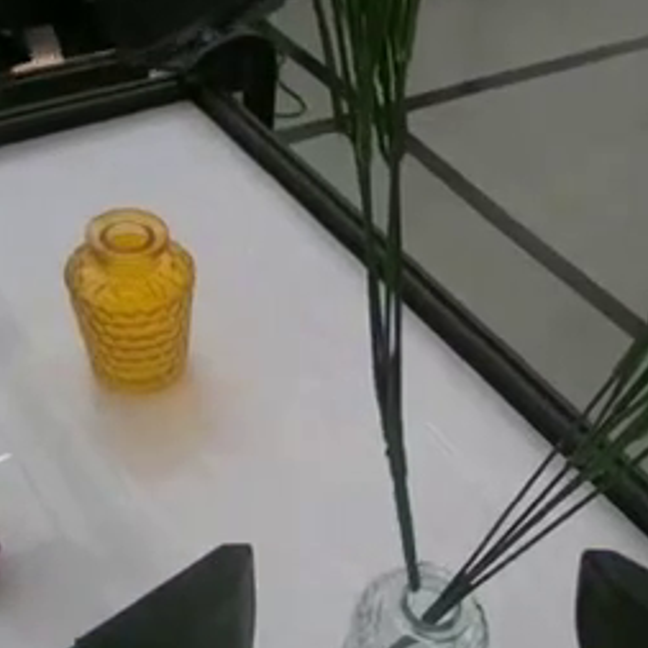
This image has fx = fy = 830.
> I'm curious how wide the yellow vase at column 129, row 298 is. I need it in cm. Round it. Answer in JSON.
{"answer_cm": 7}
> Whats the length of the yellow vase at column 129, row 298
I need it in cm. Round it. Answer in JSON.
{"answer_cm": 11}
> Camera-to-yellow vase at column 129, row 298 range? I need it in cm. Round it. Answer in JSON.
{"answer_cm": 46}
